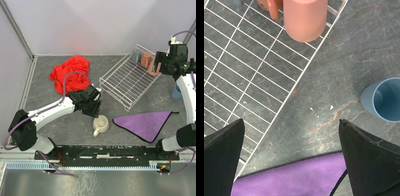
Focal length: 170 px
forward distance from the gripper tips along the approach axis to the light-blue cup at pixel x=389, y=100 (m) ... 0.161
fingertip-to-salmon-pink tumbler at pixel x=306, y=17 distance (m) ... 0.187
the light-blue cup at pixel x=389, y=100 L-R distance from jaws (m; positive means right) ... +0.213
